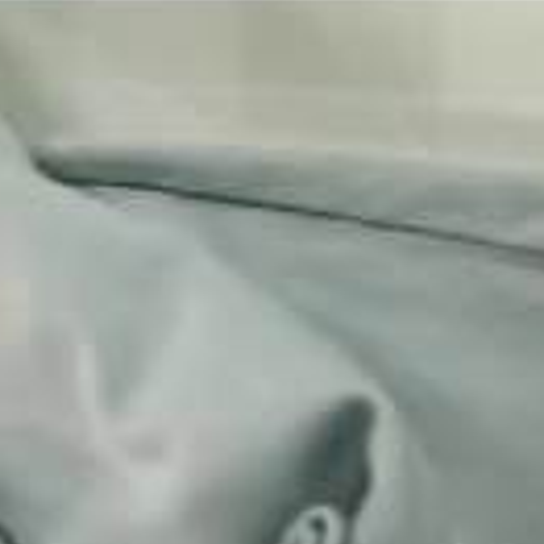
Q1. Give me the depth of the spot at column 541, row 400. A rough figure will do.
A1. Depth: 0.16 metres.

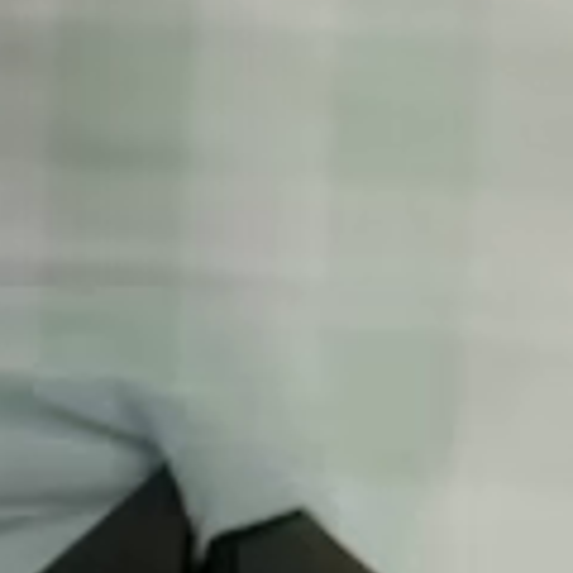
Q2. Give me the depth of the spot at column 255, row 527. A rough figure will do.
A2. Depth: 0.16 metres.

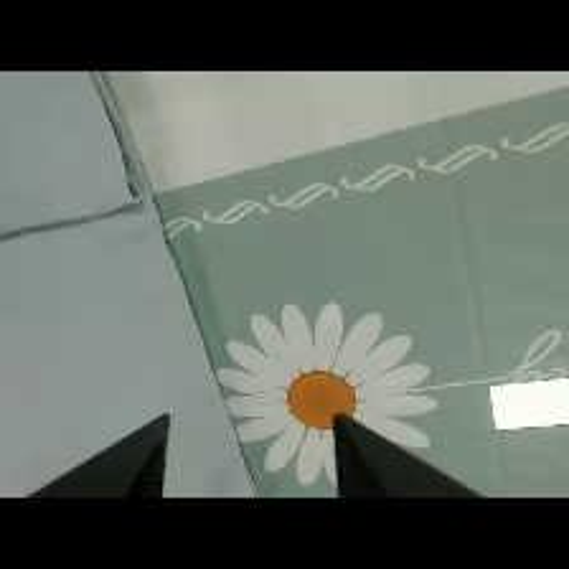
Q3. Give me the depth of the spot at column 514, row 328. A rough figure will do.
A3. Depth: 0.30 metres.

